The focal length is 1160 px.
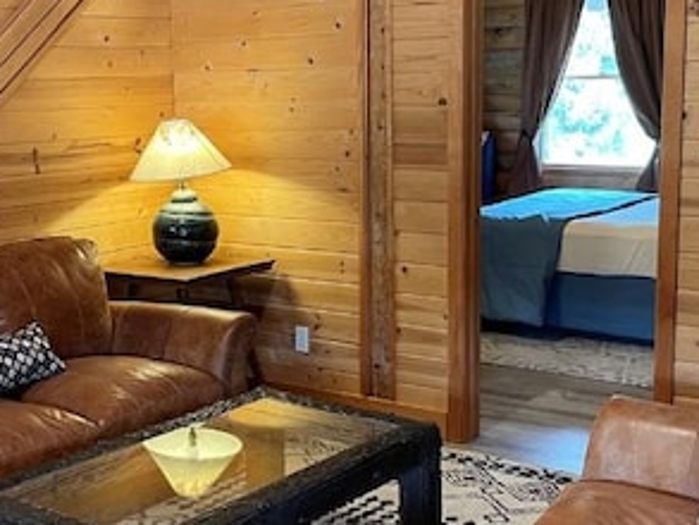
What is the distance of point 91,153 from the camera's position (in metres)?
4.90

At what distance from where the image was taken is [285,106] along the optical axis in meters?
5.00

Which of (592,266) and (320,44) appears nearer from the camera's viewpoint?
(320,44)

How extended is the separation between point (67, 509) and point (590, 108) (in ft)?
22.0

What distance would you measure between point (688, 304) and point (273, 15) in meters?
2.10

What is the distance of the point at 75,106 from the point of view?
189 inches

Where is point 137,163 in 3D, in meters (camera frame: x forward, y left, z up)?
(5.04, 0.93, 0.43)

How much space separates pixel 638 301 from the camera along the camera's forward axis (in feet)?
20.5

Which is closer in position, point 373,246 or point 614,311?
point 373,246

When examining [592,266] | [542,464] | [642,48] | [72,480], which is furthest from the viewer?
[642,48]

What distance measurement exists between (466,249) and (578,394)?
1.21 meters

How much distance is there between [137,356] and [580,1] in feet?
17.6

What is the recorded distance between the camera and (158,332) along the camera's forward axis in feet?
14.3

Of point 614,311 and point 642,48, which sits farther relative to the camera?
point 642,48

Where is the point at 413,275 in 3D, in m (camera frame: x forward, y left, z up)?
(4.78, -0.26, -0.05)

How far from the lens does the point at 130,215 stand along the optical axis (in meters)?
5.12

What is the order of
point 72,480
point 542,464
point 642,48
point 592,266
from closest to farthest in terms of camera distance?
point 72,480
point 542,464
point 592,266
point 642,48

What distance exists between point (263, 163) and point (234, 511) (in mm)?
2589

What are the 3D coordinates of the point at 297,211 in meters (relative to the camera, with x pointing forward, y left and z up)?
(5.04, 0.23, 0.22)

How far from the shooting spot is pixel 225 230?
207 inches

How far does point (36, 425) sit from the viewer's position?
353cm

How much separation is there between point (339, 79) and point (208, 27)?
729 millimetres

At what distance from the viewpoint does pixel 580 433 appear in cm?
486
